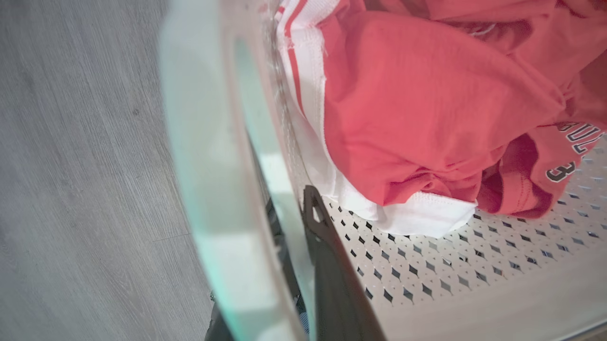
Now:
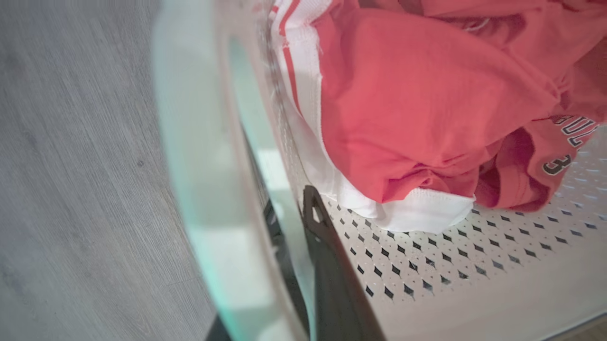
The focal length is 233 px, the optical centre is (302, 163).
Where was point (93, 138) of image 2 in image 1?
[90, 83]
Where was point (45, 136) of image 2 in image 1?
[43, 78]
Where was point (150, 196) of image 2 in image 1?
[142, 146]
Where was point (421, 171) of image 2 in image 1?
moved
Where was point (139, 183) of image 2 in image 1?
[133, 131]
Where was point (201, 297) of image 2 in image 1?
[186, 256]
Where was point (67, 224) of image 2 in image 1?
[57, 170]
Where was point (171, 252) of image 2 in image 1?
[160, 206]
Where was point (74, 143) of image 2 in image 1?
[71, 87]
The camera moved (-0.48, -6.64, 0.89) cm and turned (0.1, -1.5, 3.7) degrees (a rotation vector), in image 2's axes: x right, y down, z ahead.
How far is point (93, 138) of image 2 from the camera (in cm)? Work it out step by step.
In image 1: (90, 83)
Lens distortion: too large to triangulate
Estimated depth ≈ 35.5 cm
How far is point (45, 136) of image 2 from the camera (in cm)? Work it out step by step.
In image 1: (43, 78)
Lens distortion: too large to triangulate
Estimated depth ≈ 34.8 cm
